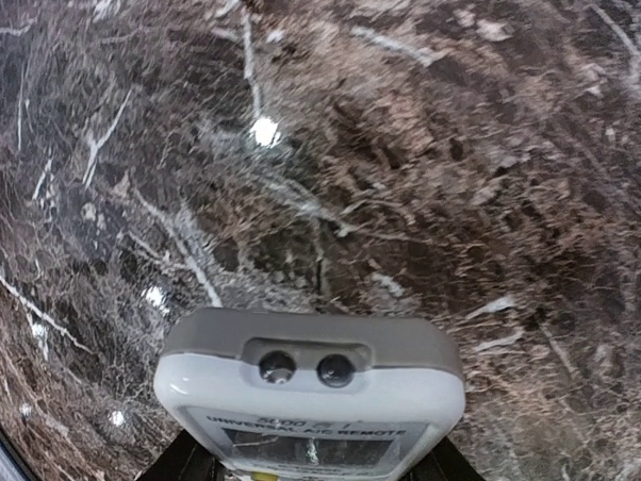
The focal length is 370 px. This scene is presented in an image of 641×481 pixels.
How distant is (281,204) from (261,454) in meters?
0.123

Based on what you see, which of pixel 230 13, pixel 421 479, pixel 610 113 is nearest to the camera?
pixel 421 479

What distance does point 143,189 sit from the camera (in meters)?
0.194

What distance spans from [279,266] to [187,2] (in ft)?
0.562

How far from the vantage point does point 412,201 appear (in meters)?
0.156

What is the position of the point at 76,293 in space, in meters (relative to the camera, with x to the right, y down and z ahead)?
(-0.171, 0.037, 0.215)

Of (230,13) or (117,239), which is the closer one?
(230,13)

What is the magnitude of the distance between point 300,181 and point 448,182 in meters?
0.068

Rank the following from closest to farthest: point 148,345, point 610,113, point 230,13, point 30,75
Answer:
1. point 610,113
2. point 230,13
3. point 148,345
4. point 30,75

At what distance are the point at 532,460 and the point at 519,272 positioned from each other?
0.102 metres

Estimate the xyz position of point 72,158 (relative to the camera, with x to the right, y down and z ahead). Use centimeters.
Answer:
(-17.3, -5.8, 21.1)

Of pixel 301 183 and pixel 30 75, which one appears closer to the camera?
pixel 301 183

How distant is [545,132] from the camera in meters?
0.138

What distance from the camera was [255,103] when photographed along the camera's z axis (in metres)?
0.173

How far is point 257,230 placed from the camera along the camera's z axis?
176mm

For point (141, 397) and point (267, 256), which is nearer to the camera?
point (267, 256)

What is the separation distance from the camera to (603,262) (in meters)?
0.134

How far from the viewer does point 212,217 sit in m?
0.182

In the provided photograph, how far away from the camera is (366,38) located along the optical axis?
0.157 metres

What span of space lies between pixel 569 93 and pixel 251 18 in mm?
166

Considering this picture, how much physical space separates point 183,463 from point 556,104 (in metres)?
0.190

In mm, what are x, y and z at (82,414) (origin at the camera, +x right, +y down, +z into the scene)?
(-188, 139, 224)

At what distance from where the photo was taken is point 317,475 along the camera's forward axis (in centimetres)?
7.4
